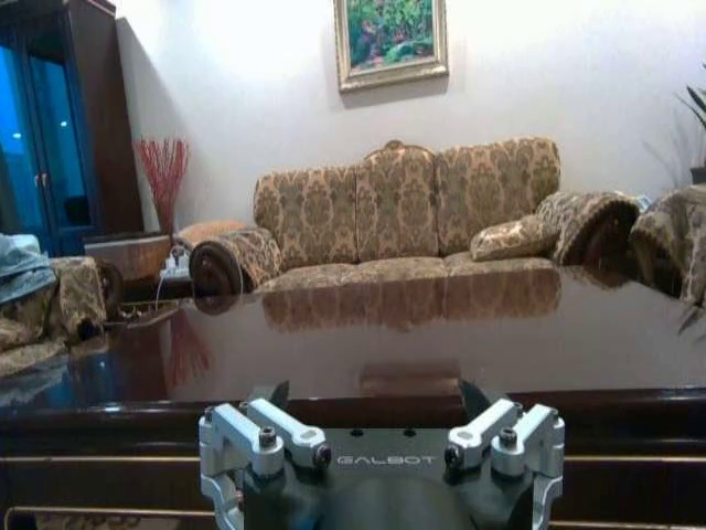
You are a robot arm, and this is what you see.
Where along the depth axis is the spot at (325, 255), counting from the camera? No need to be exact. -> I'd estimate 2440 mm.
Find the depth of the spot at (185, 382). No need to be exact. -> The depth is 787 mm.
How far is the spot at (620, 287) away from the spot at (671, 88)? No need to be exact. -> Just about 2032 mm.
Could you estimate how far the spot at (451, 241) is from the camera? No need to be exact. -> Depth: 2292 mm.
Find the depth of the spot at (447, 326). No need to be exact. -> Roughly 936 mm.
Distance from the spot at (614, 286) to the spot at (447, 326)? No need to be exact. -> The distance is about 565 mm.
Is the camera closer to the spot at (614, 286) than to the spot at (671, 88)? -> Yes
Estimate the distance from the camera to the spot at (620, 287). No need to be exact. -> Roughly 1053 mm.
